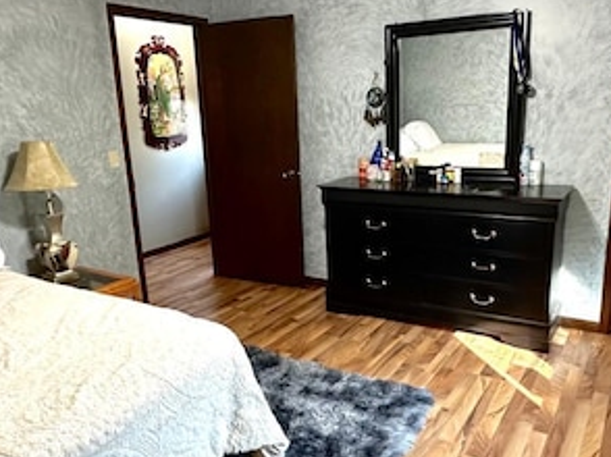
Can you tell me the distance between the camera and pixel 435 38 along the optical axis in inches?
125

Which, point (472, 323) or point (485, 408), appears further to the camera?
point (472, 323)

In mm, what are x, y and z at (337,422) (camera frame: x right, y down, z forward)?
(143, 835, 2260)

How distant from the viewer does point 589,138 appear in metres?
2.85

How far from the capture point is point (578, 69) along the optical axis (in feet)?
9.22

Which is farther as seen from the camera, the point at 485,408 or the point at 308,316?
the point at 308,316

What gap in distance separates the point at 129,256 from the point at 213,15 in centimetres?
189

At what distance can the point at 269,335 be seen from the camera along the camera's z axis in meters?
3.23

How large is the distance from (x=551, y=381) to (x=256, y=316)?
1.83m

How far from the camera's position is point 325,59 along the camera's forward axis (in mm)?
3629

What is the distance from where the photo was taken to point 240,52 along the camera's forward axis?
3904 millimetres

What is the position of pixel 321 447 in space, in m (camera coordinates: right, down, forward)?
(0.07, 0.88, 2.10)

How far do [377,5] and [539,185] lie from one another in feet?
4.86

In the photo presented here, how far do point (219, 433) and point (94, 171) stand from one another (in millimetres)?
2250

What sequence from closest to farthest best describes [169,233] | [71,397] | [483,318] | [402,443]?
[71,397], [402,443], [483,318], [169,233]

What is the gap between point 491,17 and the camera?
9.68ft

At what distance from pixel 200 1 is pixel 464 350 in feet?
9.92

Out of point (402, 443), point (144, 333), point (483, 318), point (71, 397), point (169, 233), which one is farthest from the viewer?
point (169, 233)

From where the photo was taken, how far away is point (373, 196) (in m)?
3.17

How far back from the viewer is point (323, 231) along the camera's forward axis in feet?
13.0

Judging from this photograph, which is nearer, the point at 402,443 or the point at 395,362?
the point at 402,443

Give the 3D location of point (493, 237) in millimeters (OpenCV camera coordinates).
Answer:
(1019, 57, 2841)

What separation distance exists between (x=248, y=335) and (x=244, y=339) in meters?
0.07
